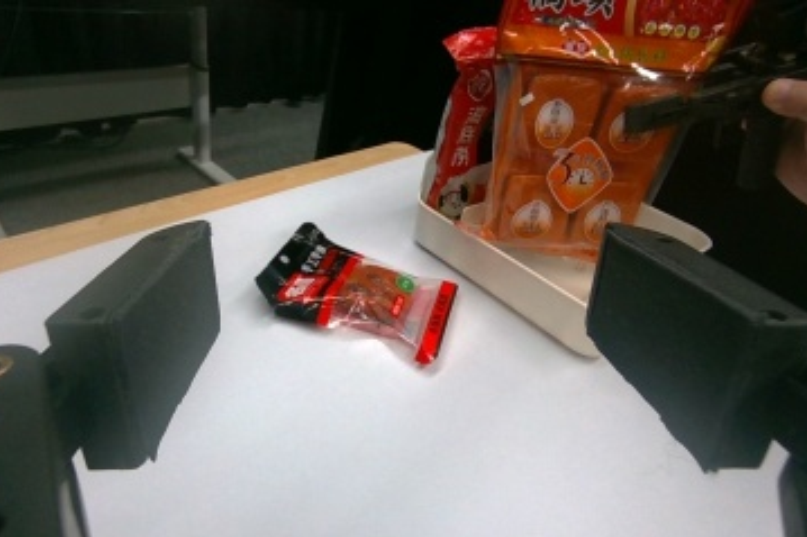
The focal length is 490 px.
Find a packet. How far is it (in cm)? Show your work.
Location: (329, 286)
Opposite edges: (272, 259), (444, 331)
Size in the image = √((444 − 272)² + (331 − 259)²) = 186 px
Real size ≈ 15.2 cm
Distance = focal length × real size ÷ size in the image = 490 × 15.2 ÷ 186 = 40.0 cm
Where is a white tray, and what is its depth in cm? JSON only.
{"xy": [540, 284], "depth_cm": 39.5}
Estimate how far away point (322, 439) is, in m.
0.297
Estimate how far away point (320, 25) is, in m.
2.534
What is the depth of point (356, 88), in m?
1.553
